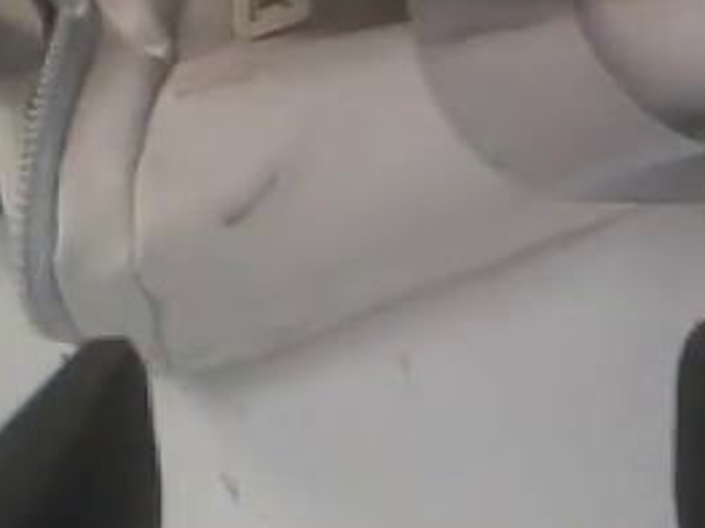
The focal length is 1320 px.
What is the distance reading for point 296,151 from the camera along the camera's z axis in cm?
30.2

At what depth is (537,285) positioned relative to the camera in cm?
34.1

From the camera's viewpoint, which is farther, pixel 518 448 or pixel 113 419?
pixel 518 448

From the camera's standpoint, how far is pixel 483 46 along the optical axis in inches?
11.64

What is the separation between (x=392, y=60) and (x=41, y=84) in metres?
0.085

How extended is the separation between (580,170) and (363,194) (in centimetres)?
5.0

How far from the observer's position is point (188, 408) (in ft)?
1.170

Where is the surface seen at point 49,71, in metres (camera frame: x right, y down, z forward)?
(-0.074, -0.047, 0.319)

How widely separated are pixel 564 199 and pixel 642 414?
5.5cm

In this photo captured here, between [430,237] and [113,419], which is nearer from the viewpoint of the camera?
[113,419]

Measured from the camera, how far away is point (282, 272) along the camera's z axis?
31.2 centimetres

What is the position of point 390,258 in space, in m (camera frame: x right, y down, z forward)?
(0.009, -0.001, 0.316)

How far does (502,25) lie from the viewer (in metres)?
0.299

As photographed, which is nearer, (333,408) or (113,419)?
(113,419)

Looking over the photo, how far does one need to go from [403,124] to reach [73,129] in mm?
80

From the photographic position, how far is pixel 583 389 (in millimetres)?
330

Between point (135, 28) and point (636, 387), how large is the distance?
0.154m

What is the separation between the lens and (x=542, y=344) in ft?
1.102

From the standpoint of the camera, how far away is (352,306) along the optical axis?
0.334 m

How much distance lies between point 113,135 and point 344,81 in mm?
56

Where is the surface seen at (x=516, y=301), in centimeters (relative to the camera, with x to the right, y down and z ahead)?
(4.2, 1.0, 34.2)
